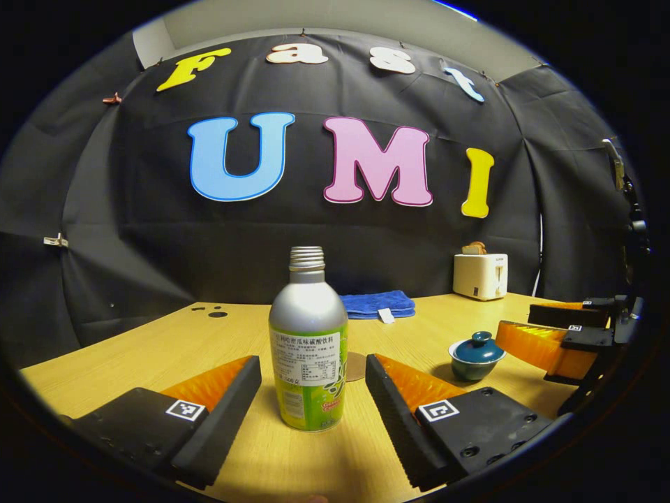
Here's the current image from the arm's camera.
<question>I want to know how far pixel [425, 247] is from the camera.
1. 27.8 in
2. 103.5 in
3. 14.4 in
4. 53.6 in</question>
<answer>1</answer>
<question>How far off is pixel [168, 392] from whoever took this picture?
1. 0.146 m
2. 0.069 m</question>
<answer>2</answer>
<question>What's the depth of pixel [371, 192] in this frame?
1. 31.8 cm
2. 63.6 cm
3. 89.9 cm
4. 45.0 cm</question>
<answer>2</answer>
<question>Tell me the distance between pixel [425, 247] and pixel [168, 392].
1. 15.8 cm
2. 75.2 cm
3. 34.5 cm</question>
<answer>2</answer>
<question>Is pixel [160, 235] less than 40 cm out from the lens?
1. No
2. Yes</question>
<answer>1</answer>
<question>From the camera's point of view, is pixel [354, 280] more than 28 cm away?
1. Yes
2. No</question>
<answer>1</answer>
